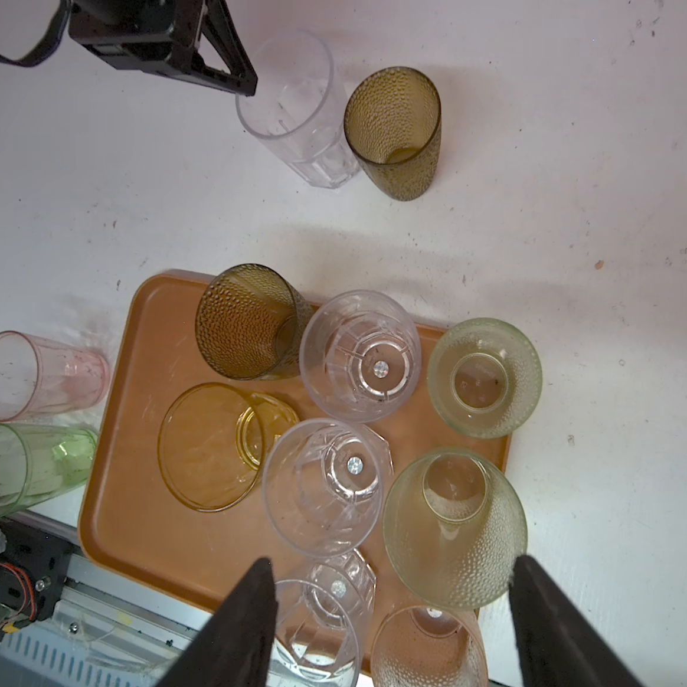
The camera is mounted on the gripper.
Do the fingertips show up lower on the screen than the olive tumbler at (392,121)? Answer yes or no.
Yes.
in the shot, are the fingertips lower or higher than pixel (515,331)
Lower.
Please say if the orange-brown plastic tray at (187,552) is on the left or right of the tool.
Left.
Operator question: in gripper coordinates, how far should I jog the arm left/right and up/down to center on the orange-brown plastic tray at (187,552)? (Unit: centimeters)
18.2 cm left and 23.3 cm down.
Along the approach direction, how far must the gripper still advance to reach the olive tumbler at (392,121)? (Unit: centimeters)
31.9 cm.
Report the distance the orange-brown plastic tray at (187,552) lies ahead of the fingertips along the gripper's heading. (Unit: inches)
7.6 in.
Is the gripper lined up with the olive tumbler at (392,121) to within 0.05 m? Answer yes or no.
No.
